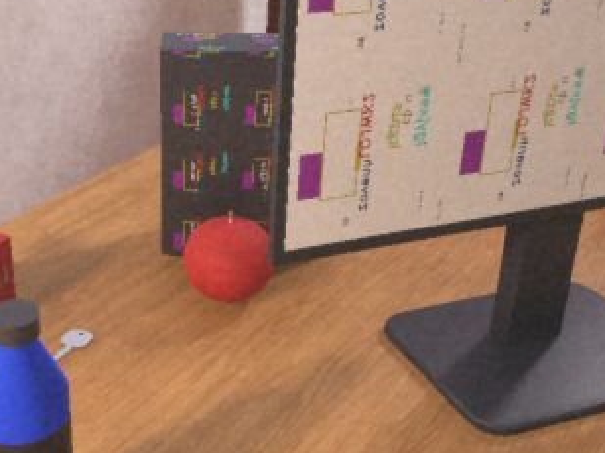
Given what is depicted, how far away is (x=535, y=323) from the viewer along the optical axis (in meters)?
0.84

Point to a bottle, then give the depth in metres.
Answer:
(24,446), 0.538 metres

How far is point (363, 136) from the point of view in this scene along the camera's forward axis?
661 millimetres

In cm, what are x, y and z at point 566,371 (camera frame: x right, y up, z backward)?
(21.4, -11.8, -80.8)

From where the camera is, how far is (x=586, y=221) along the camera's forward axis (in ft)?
3.56

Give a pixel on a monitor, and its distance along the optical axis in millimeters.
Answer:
[542,46], 694 millimeters

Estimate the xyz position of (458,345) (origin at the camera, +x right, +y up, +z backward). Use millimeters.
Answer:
(131, -101, -831)

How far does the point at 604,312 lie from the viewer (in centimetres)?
89.6

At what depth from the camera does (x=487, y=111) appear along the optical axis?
2.291ft

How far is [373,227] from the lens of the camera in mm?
700

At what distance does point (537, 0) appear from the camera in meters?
0.67

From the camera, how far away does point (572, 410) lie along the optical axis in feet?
2.50
